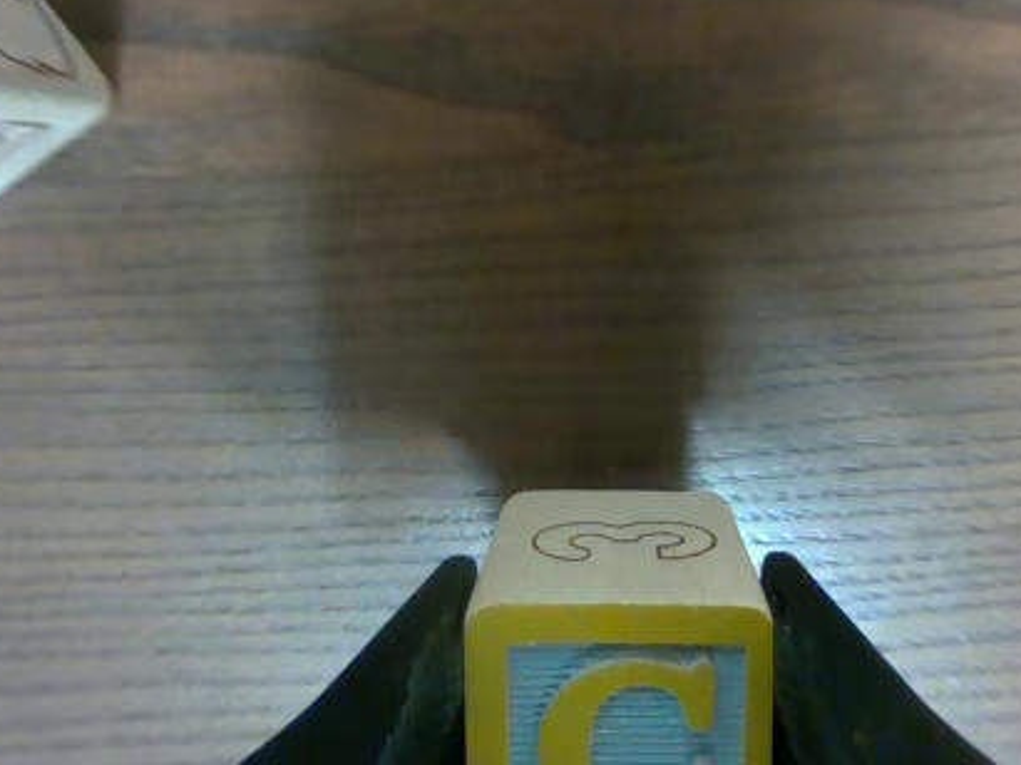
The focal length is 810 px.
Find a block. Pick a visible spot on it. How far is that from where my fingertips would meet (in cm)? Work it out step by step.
Where the fingertips would meet: at (596, 604), depth ≈ 9.5 cm
Block: at (617, 614), depth ≈ 7.1 cm
Forward = object depth − fingertip depth = 7.1 − 9.5 = -2.4 cm
Right of the fingertips ≈ 0.2 cm
Down from the fingertips ≈ -0.8 cm
Distance = √(forward² + right² + down²) = √((-2.4)² + 0.2² + (-0.8)²) = 2.5 cm
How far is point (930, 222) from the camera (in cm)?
11.5
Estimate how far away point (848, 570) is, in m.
0.125
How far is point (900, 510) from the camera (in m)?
0.123
